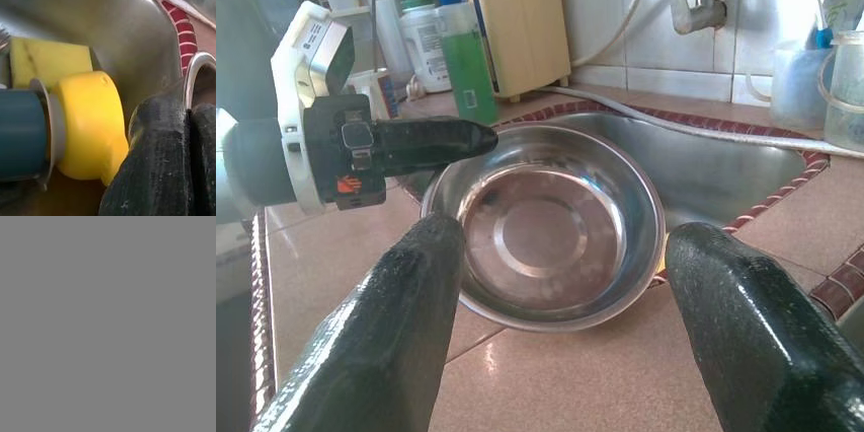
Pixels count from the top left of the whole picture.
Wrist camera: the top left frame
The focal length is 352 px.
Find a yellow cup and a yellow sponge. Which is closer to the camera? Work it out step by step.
Yellow cup: pixel (91, 122), depth ≈ 30.0 cm
Yellow sponge: pixel (46, 60), depth ≈ 39.8 cm
Comparison: 30.0 < 39.8
Closer: yellow cup
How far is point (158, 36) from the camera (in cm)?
39.0
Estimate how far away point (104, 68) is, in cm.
44.1
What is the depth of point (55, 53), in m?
0.410
